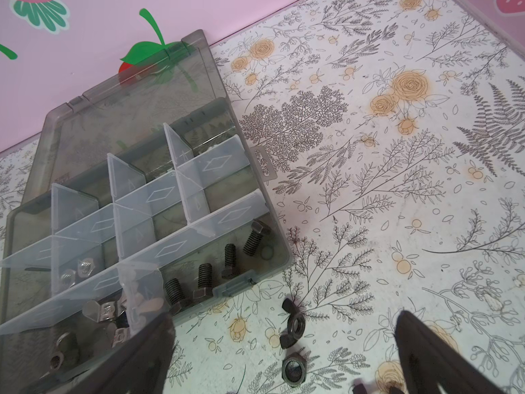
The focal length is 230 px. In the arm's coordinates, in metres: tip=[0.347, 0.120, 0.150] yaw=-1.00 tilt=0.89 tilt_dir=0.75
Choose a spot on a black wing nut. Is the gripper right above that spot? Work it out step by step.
Black wing nut: at (291, 324)
Going straight down, the gripper lands at: (314, 311)
Gap right in the image ≈ -0.018 m
Gap up in the image ≈ -0.008 m
Image right, in the arm's axes = (cos(yaw), sin(yaw)) = (cos(-1.00), sin(-1.00)) = (0.540, -0.841)
Image up, in the arm's axes = (-sin(yaw), cos(yaw)) = (0.841, 0.540)
Move = gap right × image right + gap up × image up = -0.018 × (0.540, -0.841) + (-0.008) × (0.841, 0.540) = (-0.016, 0.011) m
New position = tip + move = (0.347, 0.120) + (-0.016, 0.011) = (0.331, 0.131) m
Distance to move = √((-0.016)² + 0.011²) = 0.019 m
Lined up (within 0.02 m)? 0.019 < 0.02, so yes
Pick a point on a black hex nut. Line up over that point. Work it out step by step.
Black hex nut: at (294, 367)
Going straight down, the gripper lands at: (314, 311)
Gap right in the image ≈ -0.020 m
Gap up in the image ≈ -0.042 m
Image right, in the arm's axes = (cos(yaw), sin(yaw)) = (cos(-1.00), sin(-1.00)) = (0.540, -0.841)
Image up, in the arm's axes = (-sin(yaw), cos(yaw)) = (0.841, 0.540)
Move = gap right × image right + gap up × image up = -0.020 × (0.540, -0.841) + (-0.042) × (0.841, 0.540) = (-0.046, -0.006) m
New position = tip + move = (0.347, 0.120) + (-0.046, -0.006) = (0.301, 0.114) m
Distance to move = √((-0.046)² + (-0.006)²) = 0.046 m
Already lined up (within 0.02 m)? 0.046 ≥ 0.02, so no
